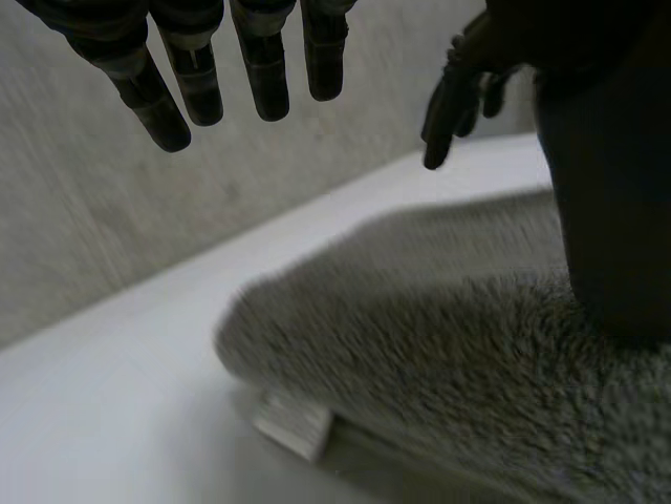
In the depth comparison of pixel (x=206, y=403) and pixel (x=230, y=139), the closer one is pixel (x=206, y=403).
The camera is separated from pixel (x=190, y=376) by 351 mm.
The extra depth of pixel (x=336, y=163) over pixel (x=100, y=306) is 234 mm.
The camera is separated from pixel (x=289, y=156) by 730 mm.
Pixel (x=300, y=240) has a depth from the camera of 591 mm.
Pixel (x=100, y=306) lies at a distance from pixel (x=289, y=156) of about 383 mm.
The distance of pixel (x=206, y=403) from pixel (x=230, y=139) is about 467 mm.
